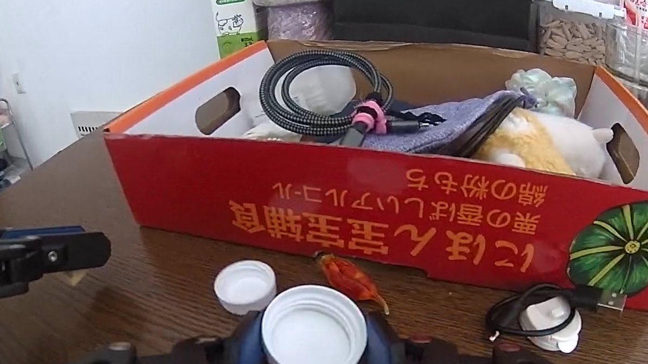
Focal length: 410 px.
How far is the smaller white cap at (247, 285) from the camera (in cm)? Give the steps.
Real span ≈ 3.1 cm
Opposite edges: (215, 294), (276, 279)
Span in the image = sqrt((276 - 215)^2 + (294 - 279)^2) = 63 px
Depth = focal length * real span / span in the image = 410 * 3.1 / 63 = 20.2 cm
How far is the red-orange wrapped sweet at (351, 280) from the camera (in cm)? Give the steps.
Real span ≈ 4.1 cm
Opposite edges: (316, 258), (386, 301)
Span in the image = sqrt((386 - 316)^2 + (301 - 258)^2) = 82 px
Depth = focal length * real span / span in the image = 410 * 4.1 / 82 = 20.5 cm
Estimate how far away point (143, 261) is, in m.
0.233
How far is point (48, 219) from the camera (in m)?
0.288
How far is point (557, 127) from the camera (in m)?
0.221
